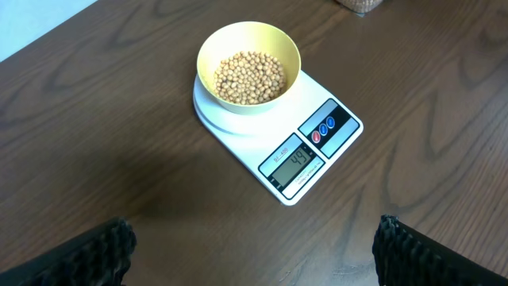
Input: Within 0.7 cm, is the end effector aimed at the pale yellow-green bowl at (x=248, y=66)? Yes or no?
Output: No
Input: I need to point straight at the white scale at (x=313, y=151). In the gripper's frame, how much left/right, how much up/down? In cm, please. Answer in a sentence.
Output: To line the gripper up with the white scale at (x=313, y=151) in its own frame, it should move 7 cm to the right and 8 cm down.
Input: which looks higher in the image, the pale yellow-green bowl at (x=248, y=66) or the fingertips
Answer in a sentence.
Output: The pale yellow-green bowl at (x=248, y=66) is higher in the image.
